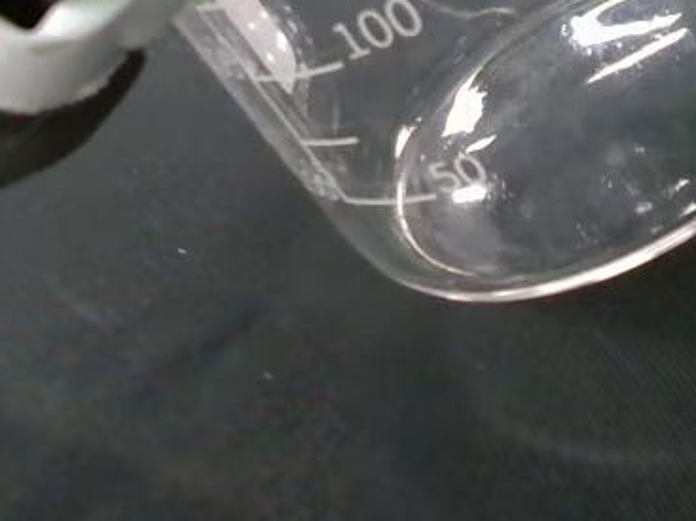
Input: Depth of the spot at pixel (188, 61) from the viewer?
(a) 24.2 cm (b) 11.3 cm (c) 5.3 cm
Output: a
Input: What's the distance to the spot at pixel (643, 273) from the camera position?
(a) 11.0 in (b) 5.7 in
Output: b
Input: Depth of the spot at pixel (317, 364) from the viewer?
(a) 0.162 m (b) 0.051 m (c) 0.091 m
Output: a
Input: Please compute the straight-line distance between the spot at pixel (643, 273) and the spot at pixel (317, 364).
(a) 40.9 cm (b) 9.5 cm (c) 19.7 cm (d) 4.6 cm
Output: d
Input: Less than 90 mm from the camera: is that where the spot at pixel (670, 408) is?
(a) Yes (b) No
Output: b
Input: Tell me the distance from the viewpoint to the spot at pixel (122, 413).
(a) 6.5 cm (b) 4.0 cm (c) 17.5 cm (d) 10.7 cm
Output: c
